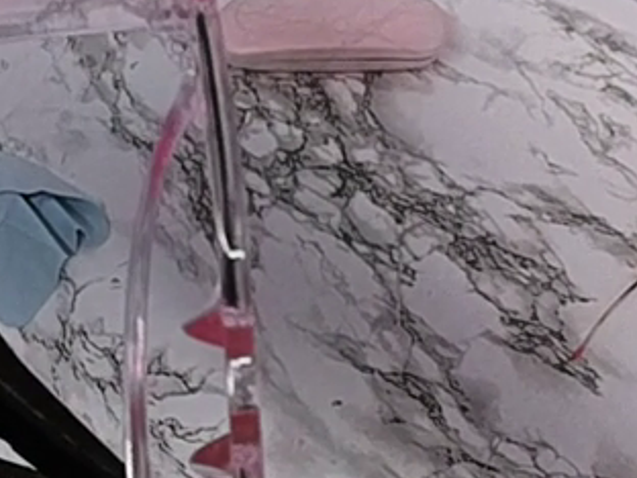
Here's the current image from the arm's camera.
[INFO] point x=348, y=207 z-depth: 42 cm
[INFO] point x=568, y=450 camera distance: 34 cm
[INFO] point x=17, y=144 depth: 45 cm
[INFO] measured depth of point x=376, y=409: 36 cm
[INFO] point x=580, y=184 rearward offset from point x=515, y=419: 8 cm
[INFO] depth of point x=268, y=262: 40 cm
